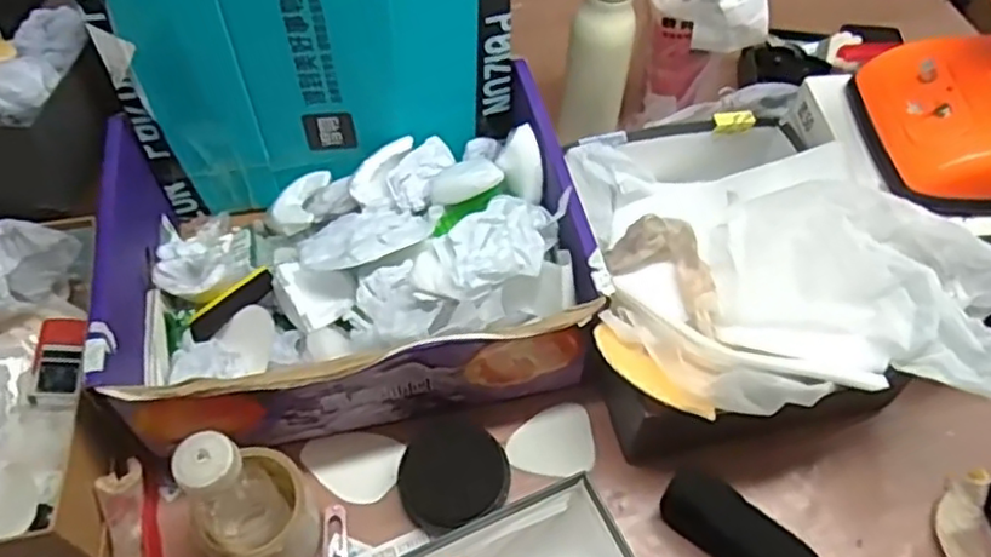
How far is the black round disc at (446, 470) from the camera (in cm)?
66.6
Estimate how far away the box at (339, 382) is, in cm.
71.6
